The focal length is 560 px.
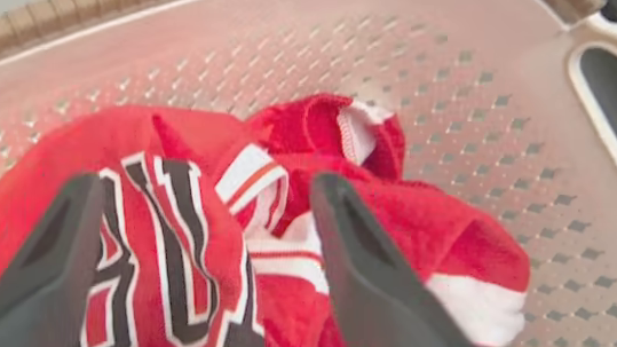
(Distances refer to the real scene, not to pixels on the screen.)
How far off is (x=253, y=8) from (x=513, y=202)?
0.14 m

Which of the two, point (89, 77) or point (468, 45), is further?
point (468, 45)

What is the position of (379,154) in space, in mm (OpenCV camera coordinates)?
(36, -10, 294)

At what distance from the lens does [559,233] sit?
9.84 inches

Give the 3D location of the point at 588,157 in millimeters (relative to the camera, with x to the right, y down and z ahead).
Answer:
(107, -6, 230)

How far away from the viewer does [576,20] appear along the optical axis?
0.712ft

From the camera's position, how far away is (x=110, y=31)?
0.562 ft

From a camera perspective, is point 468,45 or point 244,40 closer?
point 244,40

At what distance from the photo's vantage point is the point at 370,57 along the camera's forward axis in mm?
253

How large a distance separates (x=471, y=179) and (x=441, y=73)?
0.179 ft

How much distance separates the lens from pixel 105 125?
6.73 inches

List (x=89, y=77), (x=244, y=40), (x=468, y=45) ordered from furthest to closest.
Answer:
1. (x=468, y=45)
2. (x=244, y=40)
3. (x=89, y=77)

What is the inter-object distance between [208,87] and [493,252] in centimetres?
13.0

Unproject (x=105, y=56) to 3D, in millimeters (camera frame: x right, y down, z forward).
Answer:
(-67, -39, 178)

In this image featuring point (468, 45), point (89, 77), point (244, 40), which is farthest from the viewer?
point (468, 45)

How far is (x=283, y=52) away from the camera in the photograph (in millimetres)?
231

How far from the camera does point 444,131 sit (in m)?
0.27

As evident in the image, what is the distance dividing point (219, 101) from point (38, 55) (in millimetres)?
85

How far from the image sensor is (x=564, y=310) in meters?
0.25

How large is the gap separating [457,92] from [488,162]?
0.116 feet

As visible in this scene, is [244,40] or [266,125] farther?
[266,125]

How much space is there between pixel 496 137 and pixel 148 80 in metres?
0.15

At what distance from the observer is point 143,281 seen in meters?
0.13
